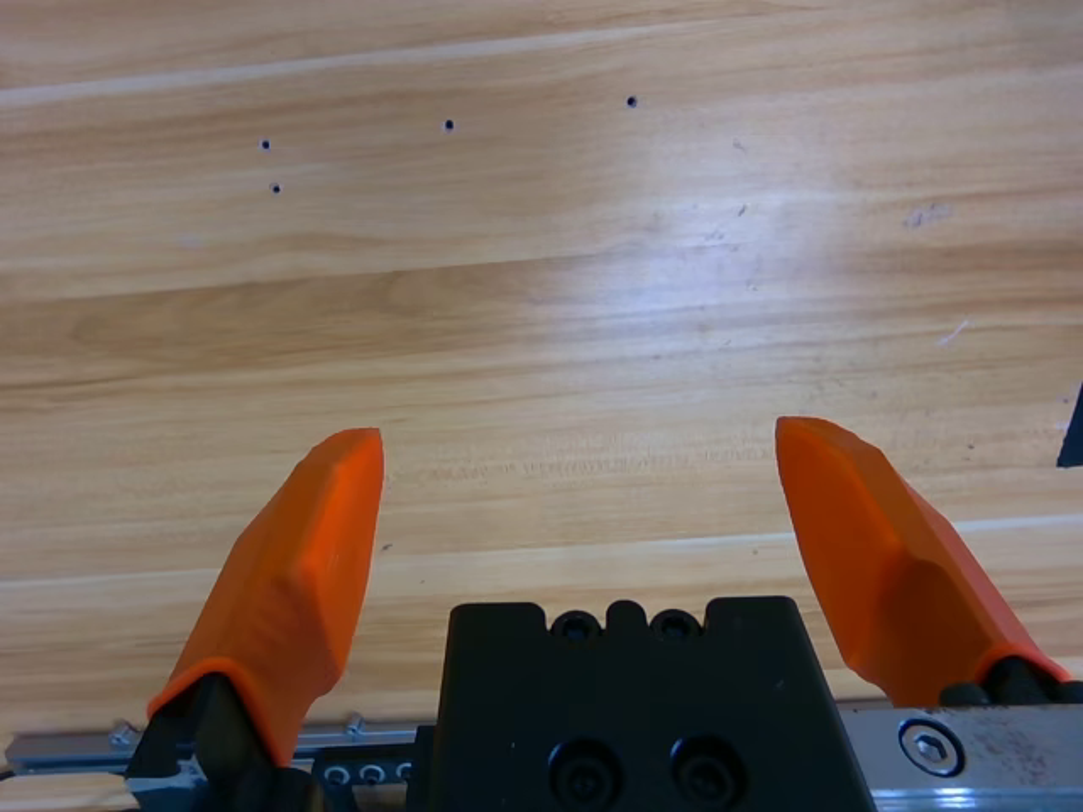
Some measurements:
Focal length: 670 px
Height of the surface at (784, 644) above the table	21.1cm.
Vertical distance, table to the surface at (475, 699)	21.6cm.
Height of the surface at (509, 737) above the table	22.0cm.
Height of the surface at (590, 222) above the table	0.0cm.
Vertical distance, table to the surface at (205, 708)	21.1cm.
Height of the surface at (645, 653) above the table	21.1cm.
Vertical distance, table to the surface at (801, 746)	22.3cm.
